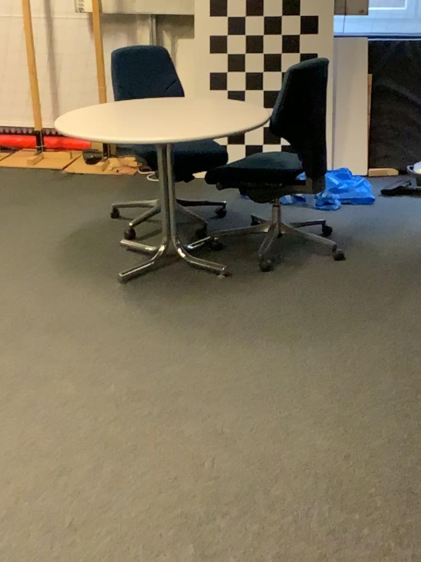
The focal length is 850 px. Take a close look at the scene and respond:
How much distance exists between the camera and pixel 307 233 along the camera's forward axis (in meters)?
4.53

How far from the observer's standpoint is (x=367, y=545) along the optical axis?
7.34 feet

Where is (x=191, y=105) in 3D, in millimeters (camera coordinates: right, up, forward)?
(-92, 844, 4057)

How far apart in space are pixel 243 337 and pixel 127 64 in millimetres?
2007

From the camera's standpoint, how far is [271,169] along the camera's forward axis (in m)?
4.26

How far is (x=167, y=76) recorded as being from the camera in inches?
185

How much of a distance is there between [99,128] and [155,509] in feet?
6.36

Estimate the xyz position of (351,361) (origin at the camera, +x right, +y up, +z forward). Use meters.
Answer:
(0.53, -0.30, 3.19)

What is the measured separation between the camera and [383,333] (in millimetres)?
3405

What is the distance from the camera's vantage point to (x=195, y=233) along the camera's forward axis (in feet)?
14.9

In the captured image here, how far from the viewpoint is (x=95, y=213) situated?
4.92 metres

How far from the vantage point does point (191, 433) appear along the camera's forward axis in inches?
109

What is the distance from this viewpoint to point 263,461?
261cm

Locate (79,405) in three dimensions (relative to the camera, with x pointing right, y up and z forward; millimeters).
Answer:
(-444, -420, 2942)
